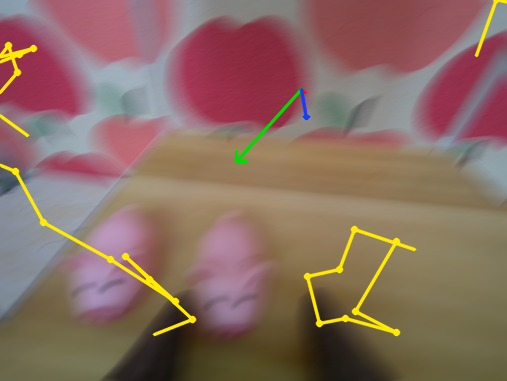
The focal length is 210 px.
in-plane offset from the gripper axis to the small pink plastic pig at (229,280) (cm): left: 0.6; up: 1.3
